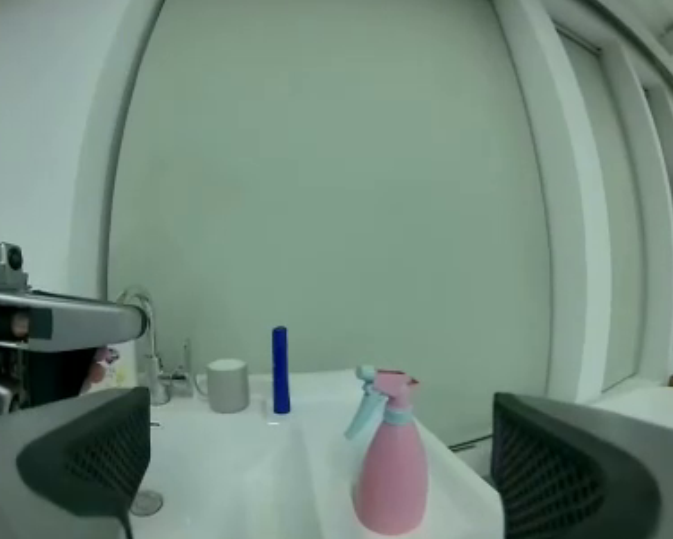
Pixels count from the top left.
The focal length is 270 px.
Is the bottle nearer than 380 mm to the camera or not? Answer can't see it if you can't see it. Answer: yes
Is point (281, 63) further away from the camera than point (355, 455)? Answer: yes
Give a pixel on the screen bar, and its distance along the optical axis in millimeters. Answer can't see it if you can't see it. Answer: can't see it
